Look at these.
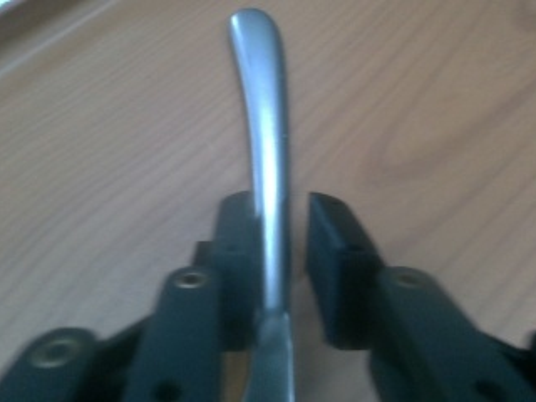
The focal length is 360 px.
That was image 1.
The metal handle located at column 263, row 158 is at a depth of 10.7 cm.
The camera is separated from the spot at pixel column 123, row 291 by 10.4 cm.
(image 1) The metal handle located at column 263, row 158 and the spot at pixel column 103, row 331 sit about 6.8 cm from each other.
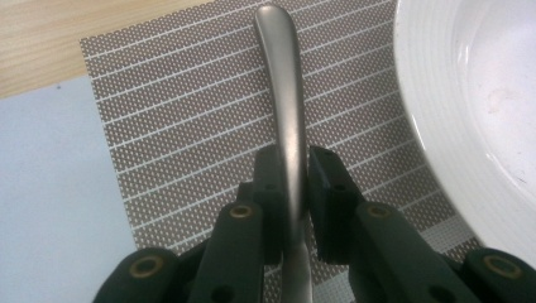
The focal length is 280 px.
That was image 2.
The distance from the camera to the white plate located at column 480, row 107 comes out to 12.7 cm.
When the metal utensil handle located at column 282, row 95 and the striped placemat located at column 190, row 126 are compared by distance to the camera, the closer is the metal utensil handle.
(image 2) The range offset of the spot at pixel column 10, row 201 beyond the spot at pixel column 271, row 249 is 3.5 cm.
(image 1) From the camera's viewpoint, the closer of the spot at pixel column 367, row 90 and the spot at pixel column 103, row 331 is the spot at pixel column 103, row 331.
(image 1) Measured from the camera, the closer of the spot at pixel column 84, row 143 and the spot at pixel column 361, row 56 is the spot at pixel column 84, row 143.
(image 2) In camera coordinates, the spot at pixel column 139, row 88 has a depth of 13.2 cm.
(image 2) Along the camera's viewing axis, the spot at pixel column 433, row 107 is 9.9 cm out.
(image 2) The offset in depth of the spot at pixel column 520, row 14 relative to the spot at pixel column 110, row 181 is 2.1 cm.
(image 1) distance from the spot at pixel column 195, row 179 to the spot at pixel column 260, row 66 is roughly 4.1 cm
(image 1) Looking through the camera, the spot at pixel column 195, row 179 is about 11.6 cm away.
